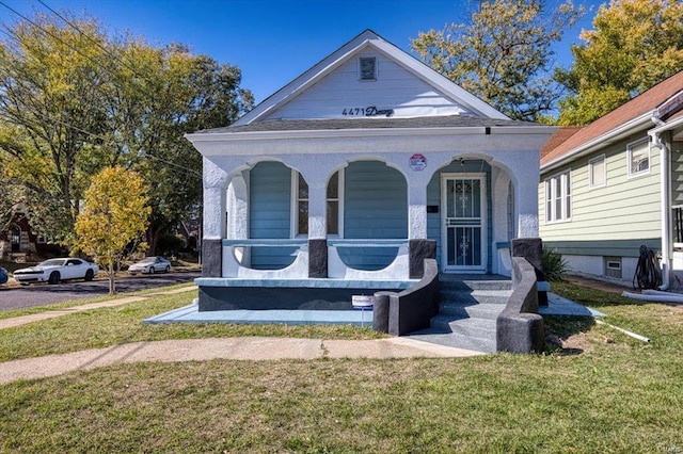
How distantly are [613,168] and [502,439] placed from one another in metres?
11.2

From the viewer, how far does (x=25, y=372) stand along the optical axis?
5.06m

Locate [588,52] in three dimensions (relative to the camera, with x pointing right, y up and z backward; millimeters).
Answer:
(14659, 10353, -26016)

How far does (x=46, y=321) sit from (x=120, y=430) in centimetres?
681

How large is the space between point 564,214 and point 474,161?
741 cm

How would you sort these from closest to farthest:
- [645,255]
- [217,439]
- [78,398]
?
[217,439] < [78,398] < [645,255]

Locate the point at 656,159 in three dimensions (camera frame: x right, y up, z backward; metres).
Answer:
(7.27, 1.56, -10.10)

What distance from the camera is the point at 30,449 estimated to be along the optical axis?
3.18m

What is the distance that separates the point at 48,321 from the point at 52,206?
20.5 m

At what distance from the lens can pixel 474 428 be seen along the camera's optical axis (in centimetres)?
337

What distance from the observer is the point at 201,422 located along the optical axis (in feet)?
11.6

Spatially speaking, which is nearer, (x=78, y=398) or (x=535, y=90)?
(x=78, y=398)

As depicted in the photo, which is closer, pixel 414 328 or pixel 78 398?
pixel 78 398

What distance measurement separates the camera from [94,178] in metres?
17.2

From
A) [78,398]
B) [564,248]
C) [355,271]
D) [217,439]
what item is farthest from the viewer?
[564,248]

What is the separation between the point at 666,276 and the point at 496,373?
24.7 ft

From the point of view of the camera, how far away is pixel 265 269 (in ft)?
31.9

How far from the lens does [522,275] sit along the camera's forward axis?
6.65m

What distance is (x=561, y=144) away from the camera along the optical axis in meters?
16.7

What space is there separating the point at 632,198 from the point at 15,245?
41.5m

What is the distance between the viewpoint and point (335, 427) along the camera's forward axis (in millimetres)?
3441

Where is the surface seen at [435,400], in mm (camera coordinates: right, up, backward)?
(845, -1551, -3922)
